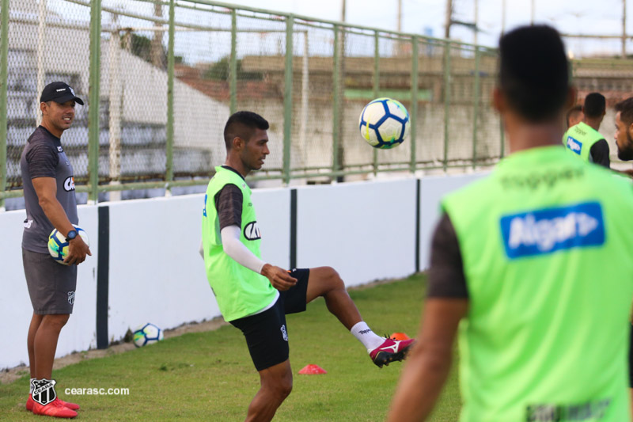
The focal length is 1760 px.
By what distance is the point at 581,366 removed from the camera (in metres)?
4.11

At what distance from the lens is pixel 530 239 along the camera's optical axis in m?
4.07

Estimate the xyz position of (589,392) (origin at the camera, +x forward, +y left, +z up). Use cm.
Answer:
(411, -64, -42)

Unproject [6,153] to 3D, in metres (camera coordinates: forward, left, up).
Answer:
(15.03, 2.64, 0.49)

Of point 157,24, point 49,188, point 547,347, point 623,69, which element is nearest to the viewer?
point 547,347

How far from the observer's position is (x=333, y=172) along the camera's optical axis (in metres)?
25.7

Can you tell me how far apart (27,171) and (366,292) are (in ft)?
42.4

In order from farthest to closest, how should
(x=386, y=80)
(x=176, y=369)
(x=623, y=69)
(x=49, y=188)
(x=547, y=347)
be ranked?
(x=623, y=69) → (x=386, y=80) → (x=176, y=369) → (x=49, y=188) → (x=547, y=347)

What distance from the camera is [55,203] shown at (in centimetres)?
1215

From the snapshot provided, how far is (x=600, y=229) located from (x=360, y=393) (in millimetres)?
9803

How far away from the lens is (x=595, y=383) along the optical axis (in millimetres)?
4125

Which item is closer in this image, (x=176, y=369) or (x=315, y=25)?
(x=176, y=369)

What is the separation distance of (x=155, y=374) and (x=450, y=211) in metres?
11.4

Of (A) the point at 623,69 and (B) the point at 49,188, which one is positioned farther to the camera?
(A) the point at 623,69

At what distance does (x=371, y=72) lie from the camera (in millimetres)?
27703

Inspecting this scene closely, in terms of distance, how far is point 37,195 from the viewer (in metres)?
12.3

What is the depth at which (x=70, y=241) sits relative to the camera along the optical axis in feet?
39.6

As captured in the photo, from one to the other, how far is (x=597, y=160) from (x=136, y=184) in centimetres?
497

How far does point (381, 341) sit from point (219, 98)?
35.8 ft

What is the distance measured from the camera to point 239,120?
35.3 ft

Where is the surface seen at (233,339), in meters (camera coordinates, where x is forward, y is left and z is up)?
(18.69, 0.89, -1.36)

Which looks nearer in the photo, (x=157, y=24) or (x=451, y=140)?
(x=157, y=24)

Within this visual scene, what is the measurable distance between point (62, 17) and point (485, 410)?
41.8 feet
